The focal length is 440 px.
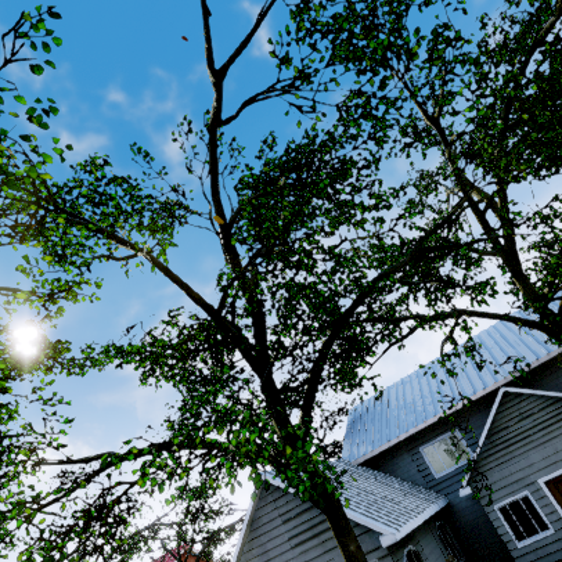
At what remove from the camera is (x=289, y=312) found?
36.6 ft

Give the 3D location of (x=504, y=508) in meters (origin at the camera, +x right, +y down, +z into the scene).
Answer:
(8.07, 8.19, 16.35)

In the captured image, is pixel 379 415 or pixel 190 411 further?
pixel 379 415

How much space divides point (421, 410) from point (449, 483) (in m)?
3.27

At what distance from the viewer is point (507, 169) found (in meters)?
9.87

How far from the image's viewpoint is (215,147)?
9.63 metres

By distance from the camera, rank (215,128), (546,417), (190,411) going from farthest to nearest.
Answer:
(546,417), (190,411), (215,128)

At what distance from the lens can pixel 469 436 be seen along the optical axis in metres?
20.1

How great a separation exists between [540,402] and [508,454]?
2.27m

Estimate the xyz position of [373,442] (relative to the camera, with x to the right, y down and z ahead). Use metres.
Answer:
(4.53, 7.90, 22.11)

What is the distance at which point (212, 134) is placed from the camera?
9.43 meters

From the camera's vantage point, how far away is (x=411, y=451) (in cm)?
2108

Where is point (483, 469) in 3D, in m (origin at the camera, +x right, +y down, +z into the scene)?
(7.61, 7.06, 16.94)

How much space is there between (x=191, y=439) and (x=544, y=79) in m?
10.3

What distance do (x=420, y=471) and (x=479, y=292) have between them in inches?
494

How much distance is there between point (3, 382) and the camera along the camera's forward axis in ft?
32.6

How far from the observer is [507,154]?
33.1ft

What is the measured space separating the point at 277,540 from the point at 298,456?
9.47 m

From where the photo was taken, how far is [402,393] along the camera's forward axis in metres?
24.9

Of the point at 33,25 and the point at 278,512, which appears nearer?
the point at 33,25

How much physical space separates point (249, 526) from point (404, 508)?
18.1 feet

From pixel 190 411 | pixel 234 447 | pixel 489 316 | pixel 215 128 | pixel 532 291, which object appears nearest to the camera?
pixel 234 447

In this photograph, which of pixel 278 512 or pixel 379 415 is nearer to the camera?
pixel 278 512
